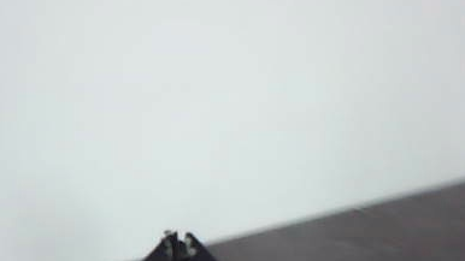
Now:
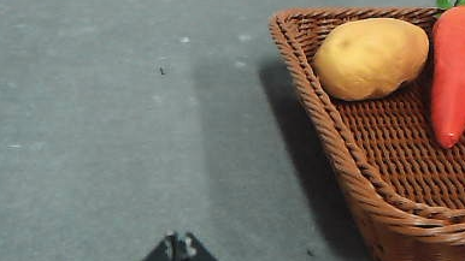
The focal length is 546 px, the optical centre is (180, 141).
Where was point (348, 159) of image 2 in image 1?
out of view
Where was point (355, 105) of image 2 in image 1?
out of view
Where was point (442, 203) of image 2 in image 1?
out of view
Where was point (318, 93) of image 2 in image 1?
out of view
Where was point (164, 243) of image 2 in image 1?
on the gripper
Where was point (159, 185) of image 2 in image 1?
out of view
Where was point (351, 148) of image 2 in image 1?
out of view
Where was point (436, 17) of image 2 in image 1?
out of view
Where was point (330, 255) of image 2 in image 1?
out of view
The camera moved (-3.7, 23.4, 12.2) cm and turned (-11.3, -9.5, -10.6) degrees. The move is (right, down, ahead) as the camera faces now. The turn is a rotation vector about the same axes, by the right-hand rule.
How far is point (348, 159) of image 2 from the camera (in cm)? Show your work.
Match in image 1: out of view, so can't triangulate
Depth: about 27.3 cm
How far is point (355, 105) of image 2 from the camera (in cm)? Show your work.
Match in image 1: out of view, so can't triangulate
Depth: about 43.3 cm
